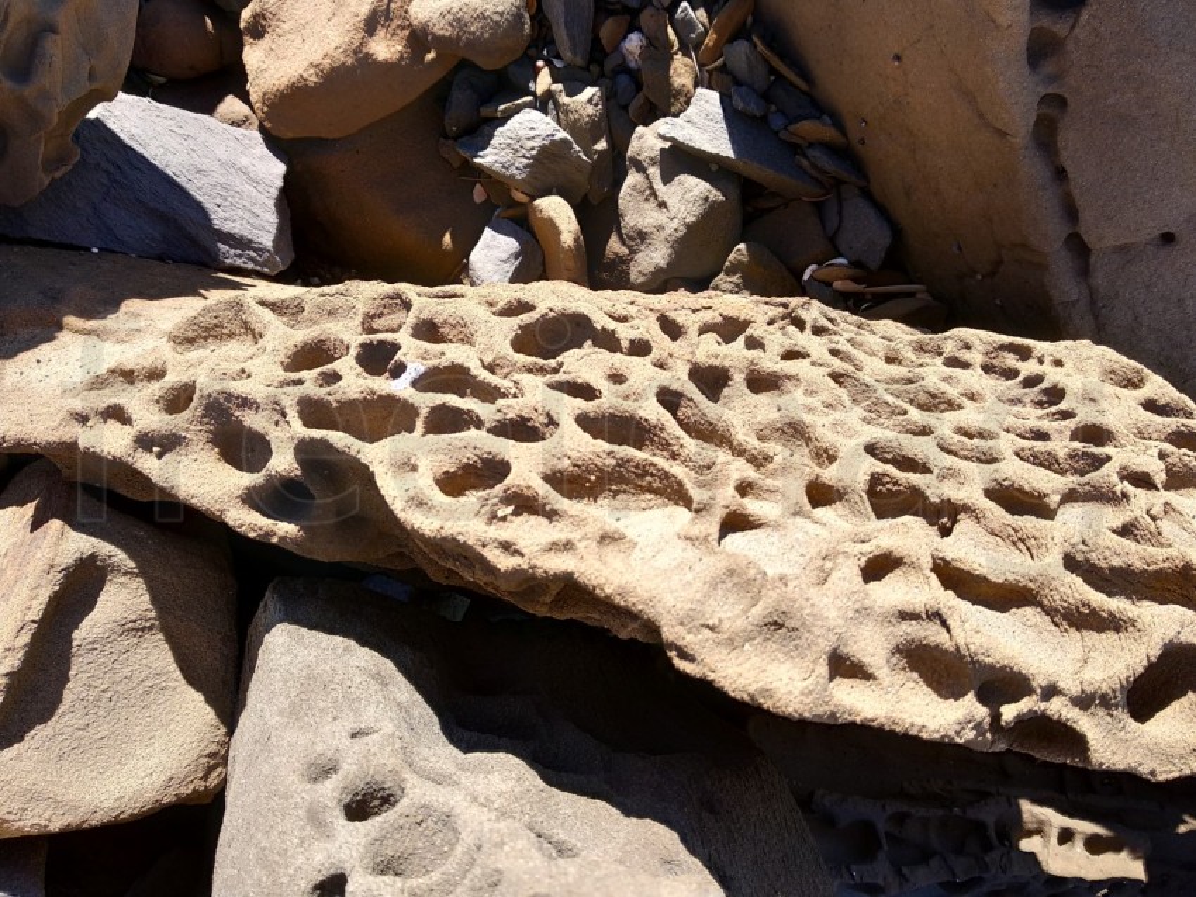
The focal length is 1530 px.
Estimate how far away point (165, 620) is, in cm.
86.5
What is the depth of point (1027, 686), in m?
0.759
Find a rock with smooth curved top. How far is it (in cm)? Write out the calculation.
Location: (384, 200)
Edges: (287, 169), (481, 231)
Size in pixels = √((481 - 287)² + (231 - 169)²) = 204 px
Actual size ≈ 15.7 cm
Depth = focal length × actual size / size in pixels = 1530 × 15.7 / 204 = 117.8 cm
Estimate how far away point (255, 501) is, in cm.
82.0
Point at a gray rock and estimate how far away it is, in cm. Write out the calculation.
Location: (739, 145)
Edges: (667, 118), (825, 194)
Size in pixels = √((825 - 667)² + (194 - 118)²) = 175 px
Actual size ≈ 13.3 cm
Depth = focal length × actual size / size in pixels = 1530 × 13.3 / 175 = 116.3 cm
